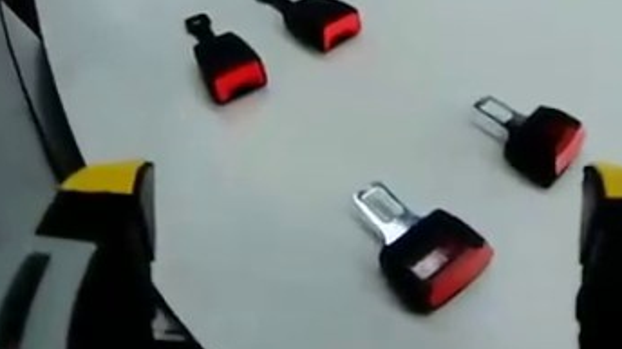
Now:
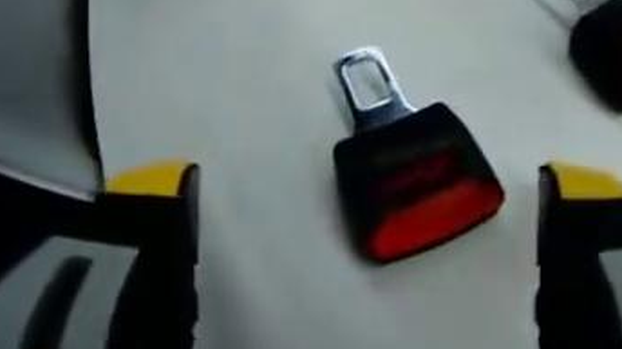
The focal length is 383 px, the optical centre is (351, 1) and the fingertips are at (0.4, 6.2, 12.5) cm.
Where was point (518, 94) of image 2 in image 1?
[476, 191]
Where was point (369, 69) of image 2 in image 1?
[380, 195]
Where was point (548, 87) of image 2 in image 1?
[495, 182]
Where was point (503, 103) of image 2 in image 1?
[469, 199]
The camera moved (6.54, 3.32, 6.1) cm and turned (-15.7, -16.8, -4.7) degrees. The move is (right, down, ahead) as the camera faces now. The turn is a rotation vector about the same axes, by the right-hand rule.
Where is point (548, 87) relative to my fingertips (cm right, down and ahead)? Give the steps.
Same point in image 1: (495, 182)
Lens distortion: large, but it mostly cancels out here
Without the rotation = (495, 182) rotated by (15.7, 16.8, 4.7) degrees = (608, 99)
Shift in x = 608 - 548 = 60 px
Pixels from centre = 608 - 351 = 257 px
Depth = (focal length × move right - pixels from centre × move ahead) / shift = (383 × 6.54 - 257 × 6.1) / 60 = (2504.82 - 1567.7) / 60 = 937.12 / 60 = 15.6 cm
Right of the camera ≈ 9.1 cm
Down from the camera ≈ 3.9 cm
Offset = (right, down, depth) - fingertips = (9.1, 3.9, 15.6) - (0.4, 6.2, 12.5) = (8.7, -2.3, 3.1) cm
Between the fingers? no
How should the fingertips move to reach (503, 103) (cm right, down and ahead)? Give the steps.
Same point in image 1: (469, 199)
Lens distortion: too large to triangulate
Depth by eye ≈ 15.3 cm
Right of the camera ≈ 6.6 cm
Down from the camera ≈ 4.5 cm
Offset = (right, down, depth) - fingertips = (6.6, 4.5, 15.3) - (0.4, 6.2, 12.5) = (6.2, -1.7, 2.8) cm
Between the fingers? no
